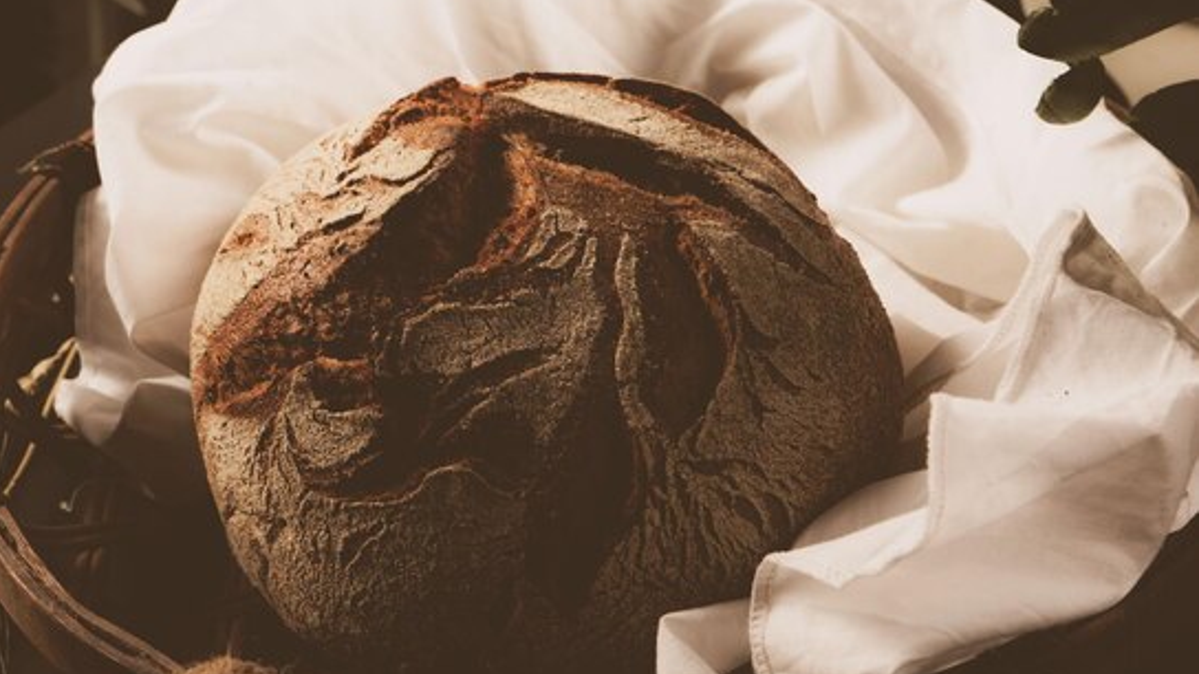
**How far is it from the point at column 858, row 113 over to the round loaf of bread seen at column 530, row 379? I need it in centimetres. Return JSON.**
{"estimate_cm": 24.8}

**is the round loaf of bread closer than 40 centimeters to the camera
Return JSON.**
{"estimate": false}

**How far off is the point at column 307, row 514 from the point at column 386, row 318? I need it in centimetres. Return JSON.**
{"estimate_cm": 7.2}

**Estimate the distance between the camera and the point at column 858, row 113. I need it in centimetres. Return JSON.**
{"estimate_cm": 95.3}

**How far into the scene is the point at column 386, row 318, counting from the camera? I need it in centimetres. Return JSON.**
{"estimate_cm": 79.2}

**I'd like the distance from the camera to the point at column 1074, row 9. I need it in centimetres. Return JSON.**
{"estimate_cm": 83.6}

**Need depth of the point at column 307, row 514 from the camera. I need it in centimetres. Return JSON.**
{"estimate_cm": 78.7}

